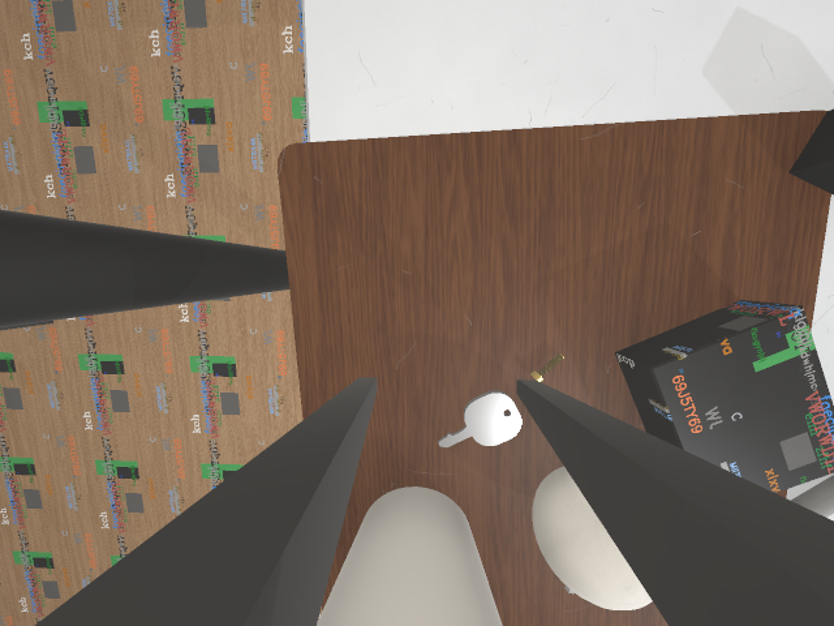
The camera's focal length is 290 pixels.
[request] In the wrist camera image, what side-to-side and up-down translation aligns the tool tip with the bolt at (546,368)?
(A) right 52 millimeters, up 1 millimeter
(B) left 52 millimeters, up 1 millimeter
[reply] (A) right 52 millimeters, up 1 millimeter
[request] Give me the in-plane correction for aiming the gripper at the key.
(A) left 24 millimeters, up 28 millimeters
(B) left 24 millimeters, down 28 millimeters
(C) right 24 millimeters, up 28 millimeters
(D) right 24 millimeters, down 28 millimeters
[reply] (D) right 24 millimeters, down 28 millimeters
[request] The box at (739,393) closer than 310 millimeters to the fingertips?
(A) Yes
(B) No
[reply] (A) Yes
[request] how much the gripper must go left-right, up-down and front-back for touching the ball?
(A) right 52 millimeters, down 58 millimeters, back 22 millimeters
(B) right 52 millimeters, up 58 millimeters, back 22 millimeters
(C) left 52 millimeters, up 58 millimeters, back 22 millimeters
(D) left 52 millimeters, down 58 millimeters, back 22 millimeters
[reply] (A) right 52 millimeters, down 58 millimeters, back 22 millimeters
[request] To point the jaws dead-on at pixel (755,228), how much should they move horizontally and vertically in the end effector's frame?
(A) right 147 millimeters, up 69 millimeters
(B) left 147 millimeters, up 69 millimeters
(C) right 147 millimeters, down 69 millimeters
(D) left 147 millimeters, down 69 millimeters
[reply] (A) right 147 millimeters, up 69 millimeters
[request] how far from pixel (430,159) are the gripper tips right now
(A) 106 millimeters
(B) 187 millimeters
[reply] (A) 106 millimeters
[request] Estimate the camera's range to the bolt at (546,368).
(A) 55 millimeters
(B) 147 millimeters
(C) 242 millimeters
(D) 90 millimeters
[reply] (B) 147 millimeters
[request] What is the depth value of the key?
(A) 105 millimeters
(B) 228 millimeters
(C) 154 millimeters
(D) 71 millimeters
[reply] (C) 154 millimeters
